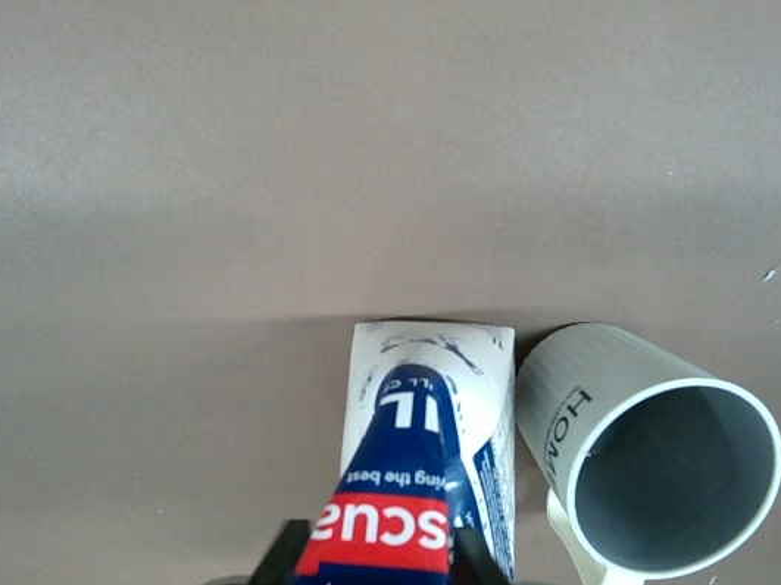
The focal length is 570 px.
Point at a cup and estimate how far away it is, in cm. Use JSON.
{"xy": [659, 454], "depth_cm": 27.4}
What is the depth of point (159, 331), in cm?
27.0
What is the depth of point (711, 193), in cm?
27.1
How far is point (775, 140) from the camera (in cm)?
26.7
